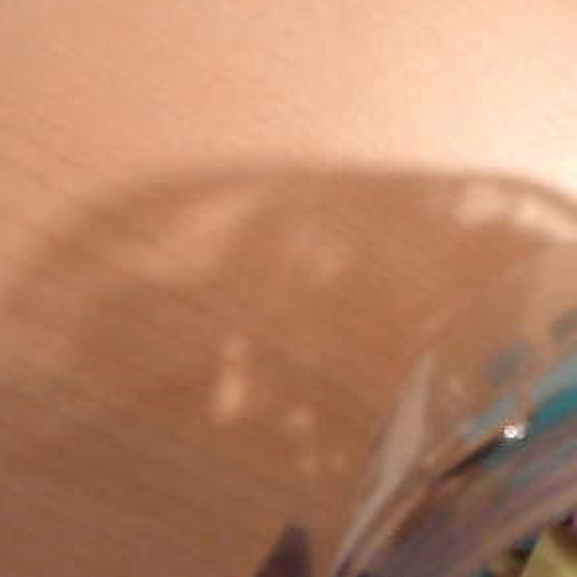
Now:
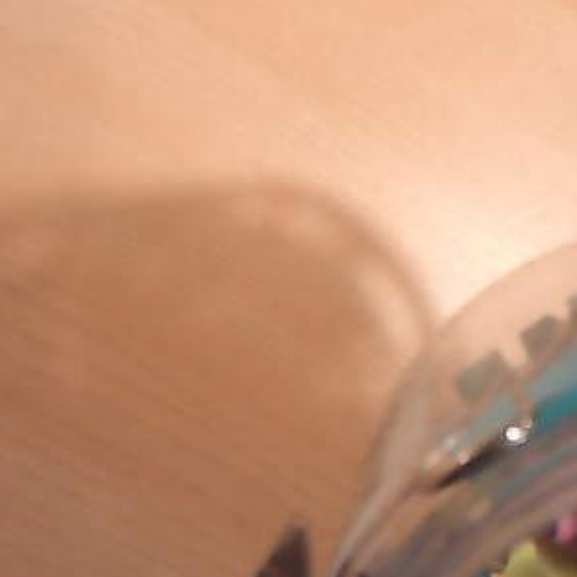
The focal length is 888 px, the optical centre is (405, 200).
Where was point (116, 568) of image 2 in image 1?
[166, 532]
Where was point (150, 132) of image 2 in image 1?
out of view
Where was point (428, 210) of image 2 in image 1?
out of view
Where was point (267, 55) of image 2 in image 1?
out of view
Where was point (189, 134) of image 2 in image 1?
out of view
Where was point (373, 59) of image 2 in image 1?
out of view
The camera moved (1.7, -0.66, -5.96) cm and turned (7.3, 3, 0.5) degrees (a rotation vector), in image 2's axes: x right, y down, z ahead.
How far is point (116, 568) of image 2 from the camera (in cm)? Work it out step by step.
In image 1: (166, 532)
Lens distortion: small
Corrected for the turn = (166, 532) rotated by (-7.3, -3, -0.5) degrees = (103, 677)
Parallax in y = 677 - 568 = 109 px
Pixels from centre = 677 - 200 = 477 px
Depth = (focal length * move down - pixels from centre * move ahead) / parallax = (888 * (-0.66) - 477 * (-5.96)) / 109 = (-586.08 - (-2842.92)) / 109 = 2256.84 / 109 = 20.7 cm
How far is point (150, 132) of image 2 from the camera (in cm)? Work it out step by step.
In image 1: out of view, so can't triangulate
Estimated depth ≈ 20.9 cm
